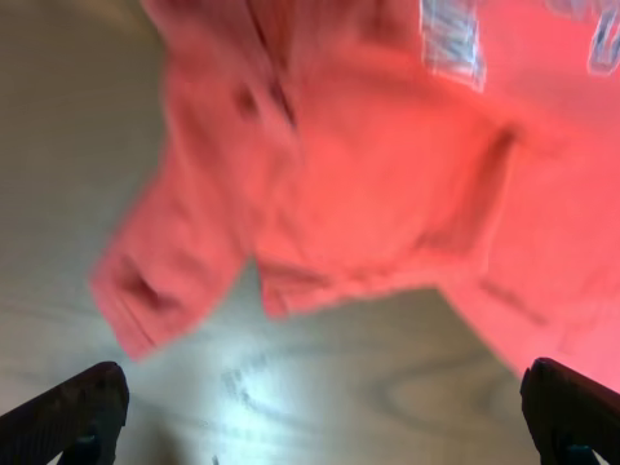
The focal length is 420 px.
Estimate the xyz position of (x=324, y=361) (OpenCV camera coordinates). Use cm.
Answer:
(1.1, 9.5, 30.9)

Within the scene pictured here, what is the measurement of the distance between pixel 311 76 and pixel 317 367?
0.664ft

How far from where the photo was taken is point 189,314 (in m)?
0.282

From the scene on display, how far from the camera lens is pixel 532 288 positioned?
0.332m

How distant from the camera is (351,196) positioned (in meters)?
0.290

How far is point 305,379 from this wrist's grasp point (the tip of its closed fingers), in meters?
0.225

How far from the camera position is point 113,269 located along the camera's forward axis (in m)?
0.267

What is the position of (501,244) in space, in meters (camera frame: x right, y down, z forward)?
(0.149, 0.010, 0.319)

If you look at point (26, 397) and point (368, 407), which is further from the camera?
point (368, 407)

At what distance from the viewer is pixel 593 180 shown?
326 millimetres

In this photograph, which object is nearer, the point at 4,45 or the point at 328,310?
the point at 4,45

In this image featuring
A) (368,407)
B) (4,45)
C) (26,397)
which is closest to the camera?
(4,45)

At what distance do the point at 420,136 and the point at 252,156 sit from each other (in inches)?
4.63

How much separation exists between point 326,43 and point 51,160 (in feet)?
0.588

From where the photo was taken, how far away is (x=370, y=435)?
1.075ft

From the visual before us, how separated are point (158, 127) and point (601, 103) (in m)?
0.327

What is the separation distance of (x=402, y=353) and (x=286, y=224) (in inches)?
5.38

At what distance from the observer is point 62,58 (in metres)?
0.242

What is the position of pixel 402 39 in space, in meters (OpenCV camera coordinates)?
(0.058, -0.122, 0.261)

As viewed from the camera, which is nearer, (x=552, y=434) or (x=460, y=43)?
(x=552, y=434)

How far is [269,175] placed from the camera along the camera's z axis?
27.5 centimetres

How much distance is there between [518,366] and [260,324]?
0.221 meters

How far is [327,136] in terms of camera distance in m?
0.278

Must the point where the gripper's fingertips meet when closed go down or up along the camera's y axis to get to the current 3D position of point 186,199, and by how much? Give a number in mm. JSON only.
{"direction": "up", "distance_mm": 55}

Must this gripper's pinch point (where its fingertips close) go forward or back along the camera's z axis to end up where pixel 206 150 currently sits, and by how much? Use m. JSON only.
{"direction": "forward", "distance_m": 0.169}

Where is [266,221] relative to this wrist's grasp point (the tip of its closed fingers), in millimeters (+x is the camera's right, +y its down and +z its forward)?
(-31, -41, 185)

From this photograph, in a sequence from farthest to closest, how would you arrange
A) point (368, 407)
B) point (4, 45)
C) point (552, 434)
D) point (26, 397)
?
point (368, 407), point (26, 397), point (4, 45), point (552, 434)
